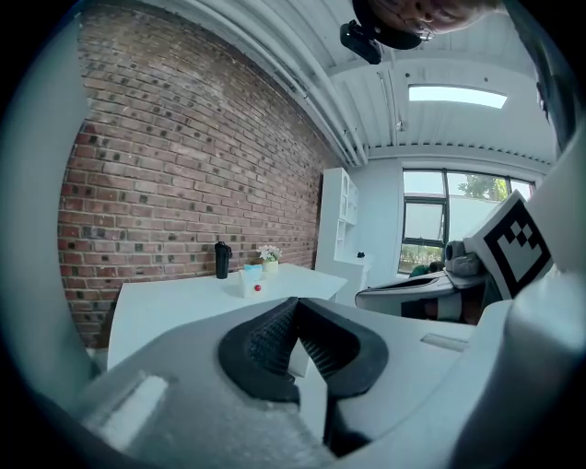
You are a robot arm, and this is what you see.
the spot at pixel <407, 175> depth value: 216.8 cm
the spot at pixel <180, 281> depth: 59.1 cm
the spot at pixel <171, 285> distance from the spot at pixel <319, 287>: 79.9 cm
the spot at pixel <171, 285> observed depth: 53.3 cm
